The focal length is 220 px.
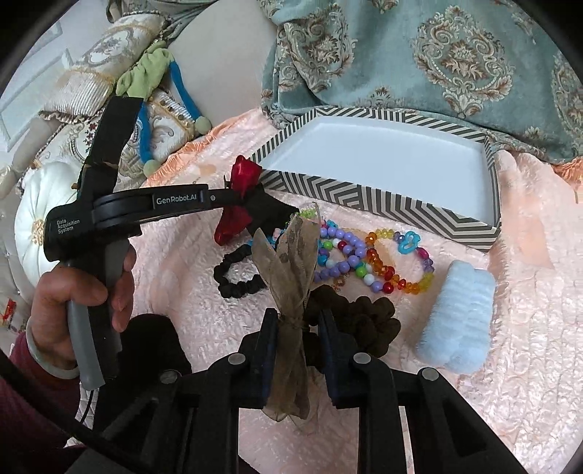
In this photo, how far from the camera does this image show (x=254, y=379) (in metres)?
0.069

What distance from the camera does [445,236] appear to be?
18.4cm

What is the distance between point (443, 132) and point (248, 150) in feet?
1.155

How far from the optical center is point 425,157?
0.262 m

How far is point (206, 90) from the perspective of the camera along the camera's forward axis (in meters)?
0.598

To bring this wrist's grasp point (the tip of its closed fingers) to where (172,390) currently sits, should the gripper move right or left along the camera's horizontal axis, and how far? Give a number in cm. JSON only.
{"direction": "left", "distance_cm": 4.1}

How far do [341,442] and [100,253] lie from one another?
0.201 meters

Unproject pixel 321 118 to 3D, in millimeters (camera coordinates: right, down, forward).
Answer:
(56, -284, 388)

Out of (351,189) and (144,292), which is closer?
(351,189)

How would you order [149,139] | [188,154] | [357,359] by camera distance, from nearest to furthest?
[357,359] < [188,154] < [149,139]

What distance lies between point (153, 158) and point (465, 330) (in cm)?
83.9

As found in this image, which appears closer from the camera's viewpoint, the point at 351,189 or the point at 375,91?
the point at 351,189

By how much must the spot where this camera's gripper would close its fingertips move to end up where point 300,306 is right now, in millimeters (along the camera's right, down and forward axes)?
(3, -10, -7)

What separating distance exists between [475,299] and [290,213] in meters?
0.188

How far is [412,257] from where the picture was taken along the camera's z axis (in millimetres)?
186

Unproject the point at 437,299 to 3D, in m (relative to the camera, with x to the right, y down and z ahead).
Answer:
(0.095, 0.027, 0.126)

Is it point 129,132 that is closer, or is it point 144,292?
point 129,132

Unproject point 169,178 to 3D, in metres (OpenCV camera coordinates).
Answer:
(-0.299, -0.193, 0.458)

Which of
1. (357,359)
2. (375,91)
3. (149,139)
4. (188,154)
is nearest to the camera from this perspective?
(357,359)

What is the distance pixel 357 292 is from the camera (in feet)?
0.593

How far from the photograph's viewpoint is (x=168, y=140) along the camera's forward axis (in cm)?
62.1

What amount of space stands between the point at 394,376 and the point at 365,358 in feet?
0.044

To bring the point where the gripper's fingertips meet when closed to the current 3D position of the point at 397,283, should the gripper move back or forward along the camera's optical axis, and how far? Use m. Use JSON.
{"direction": "forward", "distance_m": 0.037}

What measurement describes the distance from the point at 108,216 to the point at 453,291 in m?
0.214

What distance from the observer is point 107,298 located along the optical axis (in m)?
0.117

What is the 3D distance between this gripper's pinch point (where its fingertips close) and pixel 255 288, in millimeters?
82

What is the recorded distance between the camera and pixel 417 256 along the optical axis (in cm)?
18.6
